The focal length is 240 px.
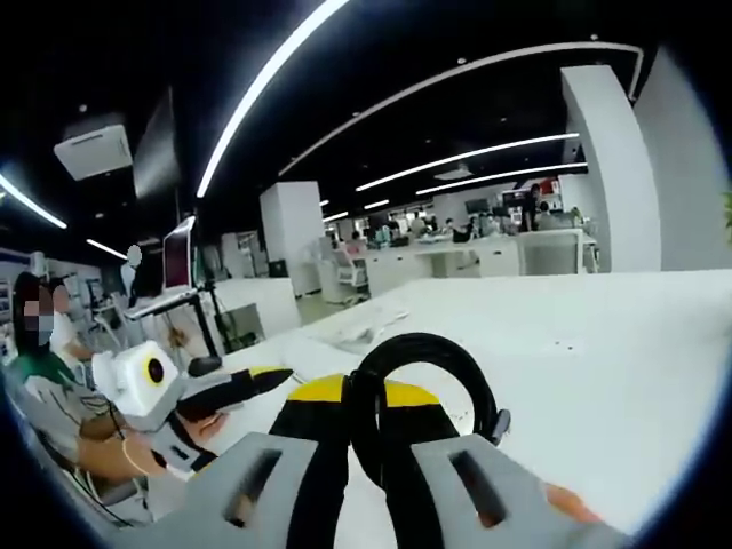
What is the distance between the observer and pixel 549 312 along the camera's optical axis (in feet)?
1.494

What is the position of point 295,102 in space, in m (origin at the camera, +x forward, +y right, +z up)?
(2.339, -0.843, 2.110)

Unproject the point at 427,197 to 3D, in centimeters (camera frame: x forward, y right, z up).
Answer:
(500.7, 138.6, 168.0)

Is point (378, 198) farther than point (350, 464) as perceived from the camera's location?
Yes

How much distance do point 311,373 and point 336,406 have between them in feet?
1.336

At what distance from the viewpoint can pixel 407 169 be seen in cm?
462.2

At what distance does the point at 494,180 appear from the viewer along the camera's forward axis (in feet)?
15.190

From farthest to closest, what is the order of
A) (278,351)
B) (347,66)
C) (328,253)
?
(328,253)
(347,66)
(278,351)

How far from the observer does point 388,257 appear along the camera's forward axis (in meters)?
2.936

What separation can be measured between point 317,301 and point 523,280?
3.673m

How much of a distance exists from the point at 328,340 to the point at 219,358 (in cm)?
29.4

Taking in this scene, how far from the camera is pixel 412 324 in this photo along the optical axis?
0.603m

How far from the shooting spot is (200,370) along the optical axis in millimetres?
445

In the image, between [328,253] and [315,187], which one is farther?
[315,187]

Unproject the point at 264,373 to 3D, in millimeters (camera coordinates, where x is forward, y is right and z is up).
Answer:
(232, -108, -109)

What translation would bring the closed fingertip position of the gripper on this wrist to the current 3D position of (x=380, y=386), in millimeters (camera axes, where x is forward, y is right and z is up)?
(-26, -4, 4)

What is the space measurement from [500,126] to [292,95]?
3.217 m

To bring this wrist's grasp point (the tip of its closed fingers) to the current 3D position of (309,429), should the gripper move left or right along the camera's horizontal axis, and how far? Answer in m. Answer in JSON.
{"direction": "left", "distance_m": 0.030}

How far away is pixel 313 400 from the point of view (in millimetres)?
86

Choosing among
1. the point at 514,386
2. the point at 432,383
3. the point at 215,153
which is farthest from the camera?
the point at 215,153

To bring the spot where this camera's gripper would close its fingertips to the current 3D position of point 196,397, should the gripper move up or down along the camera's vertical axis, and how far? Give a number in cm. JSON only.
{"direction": "down", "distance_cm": 7.3}

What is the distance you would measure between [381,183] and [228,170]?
3.193 m

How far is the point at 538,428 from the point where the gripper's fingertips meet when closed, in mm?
238

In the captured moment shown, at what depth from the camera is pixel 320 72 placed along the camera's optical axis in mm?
1873

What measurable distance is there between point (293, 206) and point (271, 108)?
235.2 cm

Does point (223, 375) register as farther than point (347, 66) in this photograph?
No

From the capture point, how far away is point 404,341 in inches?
5.04
